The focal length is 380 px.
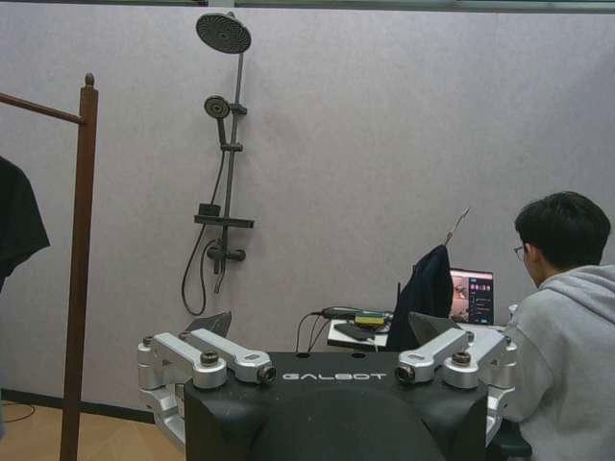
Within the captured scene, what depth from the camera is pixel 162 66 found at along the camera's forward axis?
77.13 inches

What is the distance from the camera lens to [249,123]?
1908 millimetres

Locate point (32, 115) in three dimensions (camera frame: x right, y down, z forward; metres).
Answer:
(-1.489, -0.644, 2.048)

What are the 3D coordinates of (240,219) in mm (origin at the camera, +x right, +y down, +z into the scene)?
(-299, -64, 1800)

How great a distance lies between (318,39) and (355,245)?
3.388ft

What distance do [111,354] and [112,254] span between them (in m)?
0.545

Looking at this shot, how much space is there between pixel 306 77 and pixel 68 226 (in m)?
1.503

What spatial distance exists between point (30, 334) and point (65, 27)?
1.707 m

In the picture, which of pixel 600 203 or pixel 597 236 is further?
pixel 600 203

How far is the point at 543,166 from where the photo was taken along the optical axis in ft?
5.695

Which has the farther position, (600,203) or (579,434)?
(600,203)

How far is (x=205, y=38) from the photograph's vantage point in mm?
1573

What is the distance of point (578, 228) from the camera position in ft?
2.898

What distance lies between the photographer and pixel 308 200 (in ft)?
6.162

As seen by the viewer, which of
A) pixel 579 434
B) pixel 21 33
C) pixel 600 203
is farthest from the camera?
pixel 21 33

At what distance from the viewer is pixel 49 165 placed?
6.743 ft

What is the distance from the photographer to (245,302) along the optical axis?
6.332ft

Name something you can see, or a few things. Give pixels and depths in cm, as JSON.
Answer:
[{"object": "clothes rack", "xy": [82, 241], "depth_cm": 119.9}]
